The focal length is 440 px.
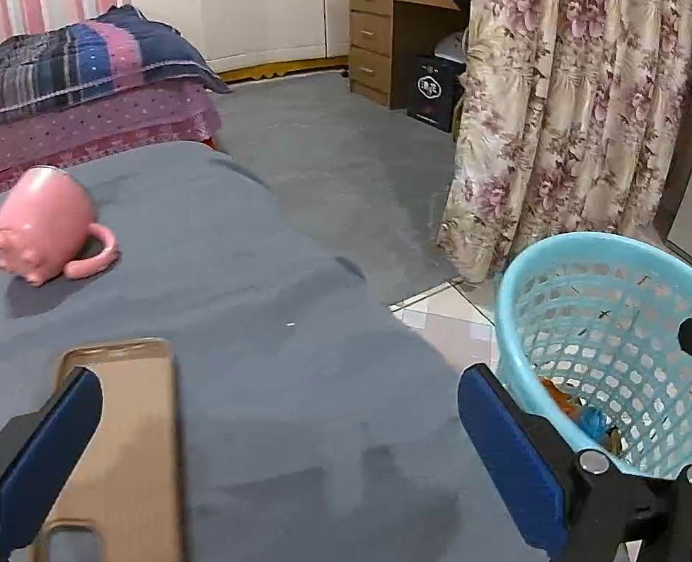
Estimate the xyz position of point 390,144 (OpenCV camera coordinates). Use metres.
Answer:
(0.191, -0.552, 1.732)

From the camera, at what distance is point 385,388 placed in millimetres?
235

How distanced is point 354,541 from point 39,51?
1567 millimetres

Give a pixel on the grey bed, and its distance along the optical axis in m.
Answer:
(278, 294), 0.282 m

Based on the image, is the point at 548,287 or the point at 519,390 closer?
the point at 519,390

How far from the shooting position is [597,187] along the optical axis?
39.23 inches

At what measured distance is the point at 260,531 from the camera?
170 millimetres

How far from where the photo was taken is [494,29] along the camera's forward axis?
0.659 m

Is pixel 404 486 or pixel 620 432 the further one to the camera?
pixel 620 432

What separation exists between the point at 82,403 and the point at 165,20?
2.556 m

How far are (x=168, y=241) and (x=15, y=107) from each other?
93.8 centimetres

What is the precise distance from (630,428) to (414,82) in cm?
187.1

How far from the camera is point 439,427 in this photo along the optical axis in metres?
0.216

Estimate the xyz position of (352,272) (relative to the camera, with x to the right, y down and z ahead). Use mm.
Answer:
(5, -6, 316)

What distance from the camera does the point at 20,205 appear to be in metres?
0.251

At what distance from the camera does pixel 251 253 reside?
31.5 centimetres

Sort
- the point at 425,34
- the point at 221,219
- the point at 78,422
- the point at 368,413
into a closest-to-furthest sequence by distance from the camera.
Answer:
the point at 78,422 → the point at 368,413 → the point at 221,219 → the point at 425,34

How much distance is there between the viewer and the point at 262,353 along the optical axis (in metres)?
0.247
